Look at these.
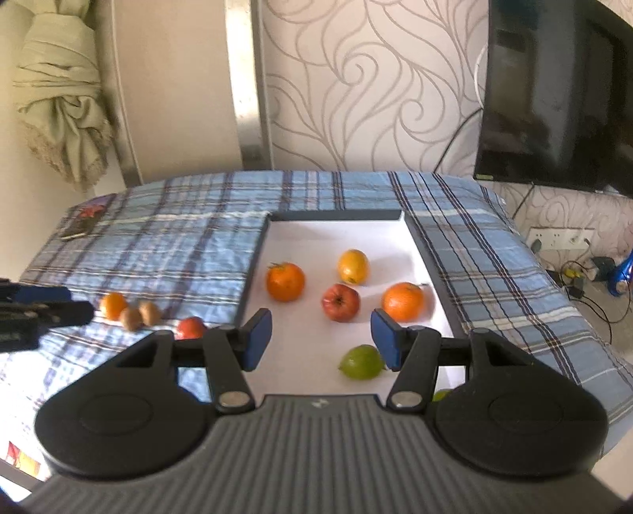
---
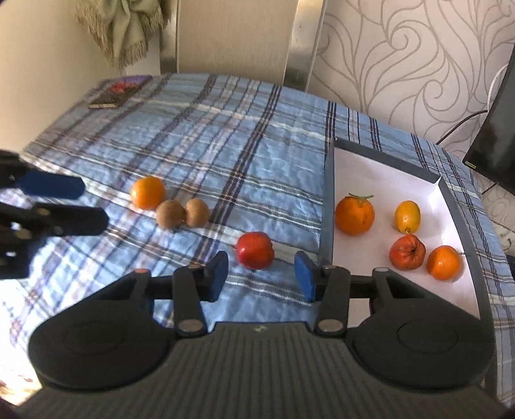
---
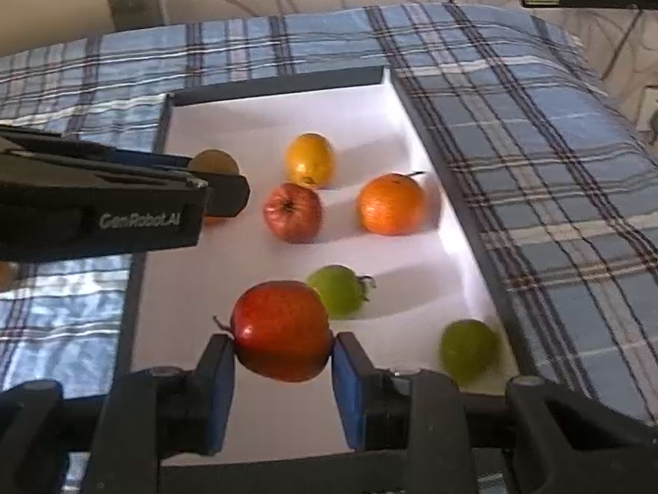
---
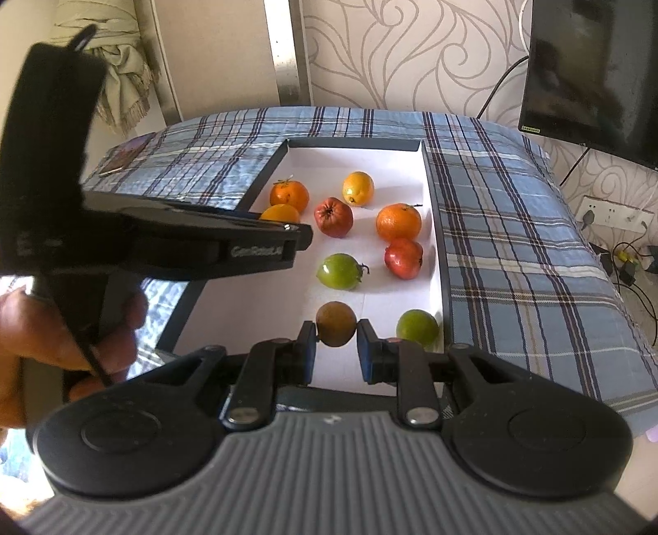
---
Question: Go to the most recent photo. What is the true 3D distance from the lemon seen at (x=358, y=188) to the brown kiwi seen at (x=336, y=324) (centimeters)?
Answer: Around 18.7 centimetres

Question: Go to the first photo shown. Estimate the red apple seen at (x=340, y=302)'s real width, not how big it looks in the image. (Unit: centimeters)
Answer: Around 3.3 centimetres

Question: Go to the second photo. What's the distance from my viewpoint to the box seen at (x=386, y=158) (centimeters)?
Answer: Around 27.0 centimetres

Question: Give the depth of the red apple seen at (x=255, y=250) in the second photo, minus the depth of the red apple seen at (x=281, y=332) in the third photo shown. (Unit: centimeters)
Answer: 3.4 centimetres

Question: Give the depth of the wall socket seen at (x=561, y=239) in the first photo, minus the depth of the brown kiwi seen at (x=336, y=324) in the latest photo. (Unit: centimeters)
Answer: 58.9 centimetres

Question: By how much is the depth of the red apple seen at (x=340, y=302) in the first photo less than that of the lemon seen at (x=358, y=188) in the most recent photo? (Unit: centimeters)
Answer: 5.5 centimetres

